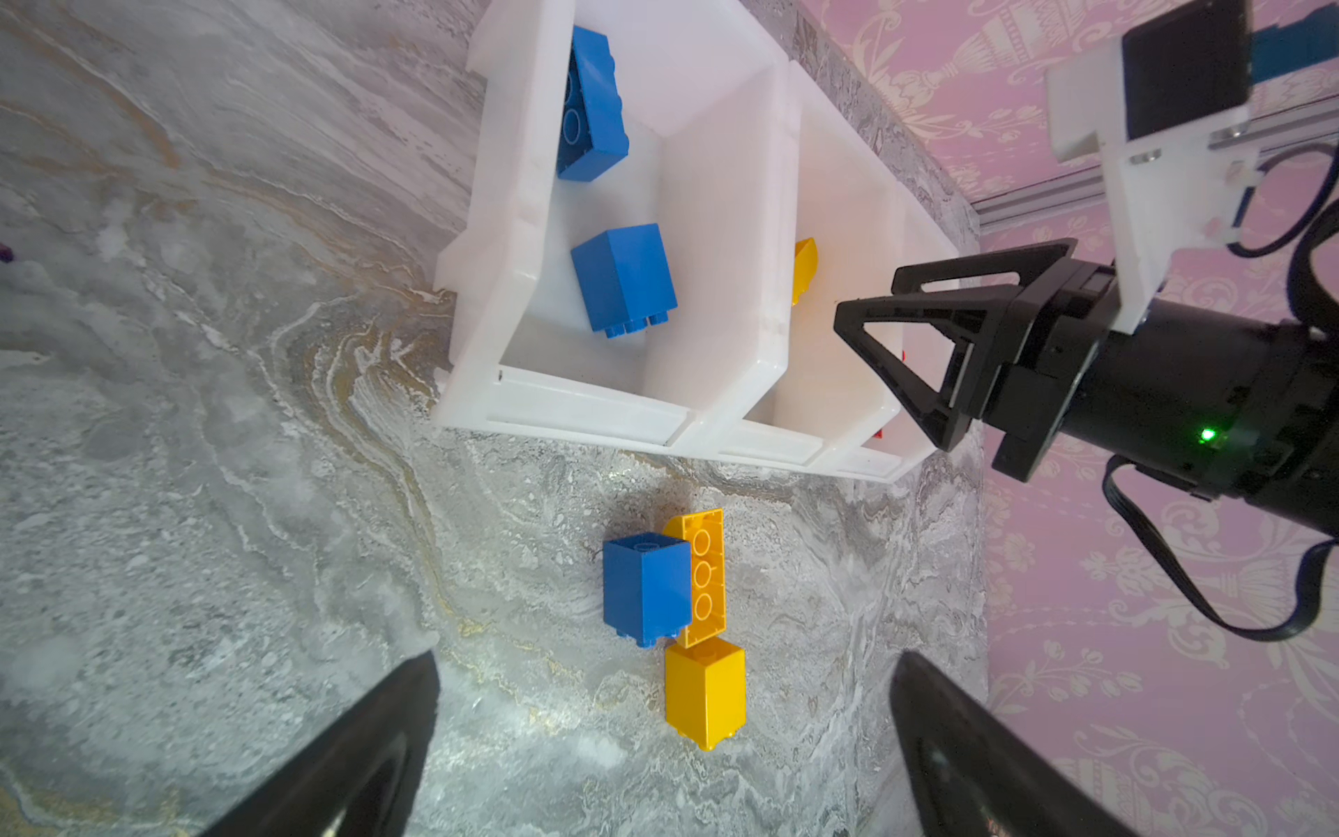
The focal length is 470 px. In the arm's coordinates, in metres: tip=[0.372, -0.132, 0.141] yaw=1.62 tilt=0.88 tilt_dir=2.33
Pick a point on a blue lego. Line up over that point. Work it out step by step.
Blue lego: at (648, 612)
Where the gripper would land: (450, 562)
Offset right in the picture ≈ 0.078 m
Offset up in the picture ≈ -0.028 m
Picture right, in the arm's axes = (cos(yaw), sin(yaw)) = (cos(1.62), sin(1.62)) = (-0.049, 0.999)
Picture up, in the arm's axes = (-sin(yaw), cos(yaw)) = (-0.999, -0.049)
Move = offset right · picture right + offset up · picture up = 0.078 · (-0.049, 0.999) + (-0.028) · (-0.999, -0.049) = (0.024, 0.079) m
Goal = tip + move = (0.372, -0.132) + (0.024, 0.079) = (0.396, -0.053) m
Distance to move = √(0.024² + 0.079²) = 0.083 m
Lined up before the move (within 0.02 m)? 0.083 ≥ 0.02, so no
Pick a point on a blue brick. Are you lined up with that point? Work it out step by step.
Blue brick: at (593, 144)
Where the gripper would land: (450, 562)
Offset right in the picture ≈ 0.043 m
Offset up in the picture ≈ 0.165 m
Picture right, in the arm's axes = (cos(yaw), sin(yaw)) = (cos(1.62), sin(1.62)) = (-0.049, 0.999)
Picture up, in the arm's axes = (-sin(yaw), cos(yaw)) = (-0.999, -0.049)
Move = offset right · picture right + offset up · picture up = 0.043 · (-0.049, 0.999) + 0.165 · (-0.999, -0.049) = (-0.167, 0.035) m
Goal = tip + move = (0.372, -0.132) + (-0.167, 0.035) = (0.205, -0.097) m
Distance to move = √((-0.167)² + 0.035²) = 0.171 m
Lined up (within 0.02 m)? 0.171 ≥ 0.02, so no
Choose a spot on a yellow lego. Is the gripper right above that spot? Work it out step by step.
Yellow lego: at (704, 669)
Where the gripper would land: (450, 562)
Offset right in the picture ≈ 0.116 m
Offset up in the picture ≈ -0.065 m
Picture right, in the arm's axes = (cos(yaw), sin(yaw)) = (cos(1.62), sin(1.62)) = (-0.049, 0.999)
Picture up, in the arm's axes = (-sin(yaw), cos(yaw)) = (-0.999, -0.049)
Move = offset right · picture right + offset up · picture up = 0.116 · (-0.049, 0.999) + (-0.065) · (-0.999, -0.049) = (0.059, 0.119) m
Goal = tip + move = (0.372, -0.132) + (0.059, 0.119) = (0.431, -0.013) m
Distance to move = √(0.059² + 0.119²) = 0.133 m
Lined up (within 0.02 m)? 0.133 ≥ 0.02, so no
